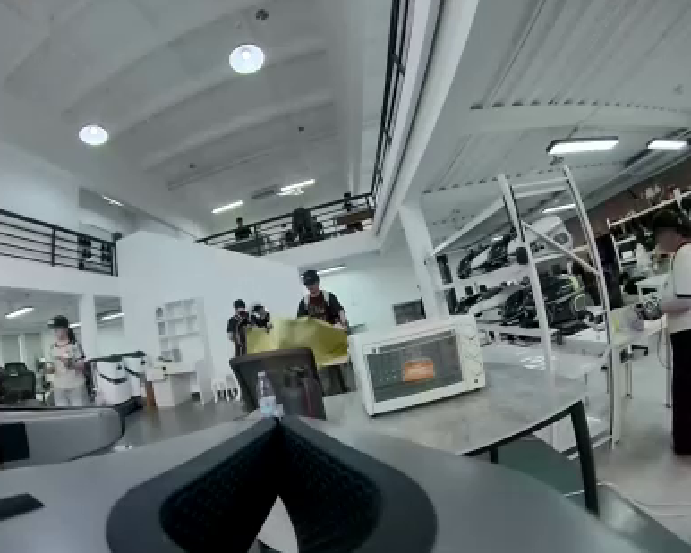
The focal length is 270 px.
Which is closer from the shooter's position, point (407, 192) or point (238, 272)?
point (407, 192)

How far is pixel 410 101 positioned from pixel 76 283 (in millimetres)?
5719

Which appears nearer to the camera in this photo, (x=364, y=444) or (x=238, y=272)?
(x=364, y=444)

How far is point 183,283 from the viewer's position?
4.23 m

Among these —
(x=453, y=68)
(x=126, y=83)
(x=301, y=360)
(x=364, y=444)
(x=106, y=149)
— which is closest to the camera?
(x=364, y=444)

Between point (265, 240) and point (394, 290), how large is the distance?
3.16 m

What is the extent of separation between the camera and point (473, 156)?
333.7 cm

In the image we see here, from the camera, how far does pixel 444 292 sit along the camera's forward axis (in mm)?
3553

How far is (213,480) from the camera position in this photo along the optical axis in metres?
0.06

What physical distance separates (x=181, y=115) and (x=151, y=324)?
403.4cm

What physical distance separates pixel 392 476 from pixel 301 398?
81.2 cm

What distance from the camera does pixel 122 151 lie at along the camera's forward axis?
3.97 meters

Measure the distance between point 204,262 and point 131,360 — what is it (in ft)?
7.56

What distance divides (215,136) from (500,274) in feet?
17.96

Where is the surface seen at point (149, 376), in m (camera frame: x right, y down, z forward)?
(-3.429, 1.832, 3.816)

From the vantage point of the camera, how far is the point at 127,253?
4.29 meters

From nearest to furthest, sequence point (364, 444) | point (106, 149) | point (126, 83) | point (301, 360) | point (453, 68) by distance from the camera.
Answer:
point (364, 444)
point (301, 360)
point (453, 68)
point (126, 83)
point (106, 149)

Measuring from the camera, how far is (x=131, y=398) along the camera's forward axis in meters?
3.50

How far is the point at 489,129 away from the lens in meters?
2.46

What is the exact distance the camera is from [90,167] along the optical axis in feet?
11.60

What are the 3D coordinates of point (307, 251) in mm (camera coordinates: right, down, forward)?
(-834, -556, 5887)

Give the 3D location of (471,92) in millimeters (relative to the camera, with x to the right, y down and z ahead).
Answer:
(1030, -1400, 1848)
